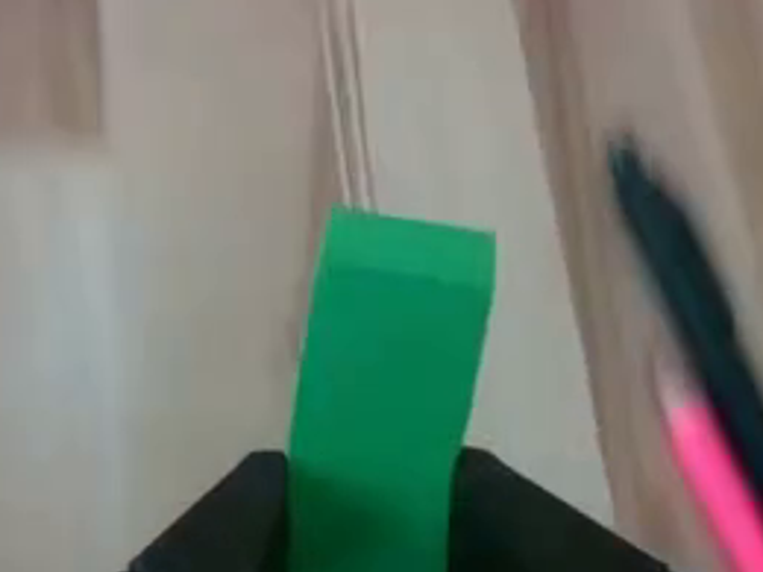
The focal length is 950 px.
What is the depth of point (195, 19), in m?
0.190
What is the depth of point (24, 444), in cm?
15.9
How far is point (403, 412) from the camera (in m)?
0.091
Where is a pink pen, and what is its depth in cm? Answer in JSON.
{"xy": [705, 459], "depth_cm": 18.2}
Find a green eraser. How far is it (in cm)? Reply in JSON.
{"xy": [406, 271], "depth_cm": 8.9}
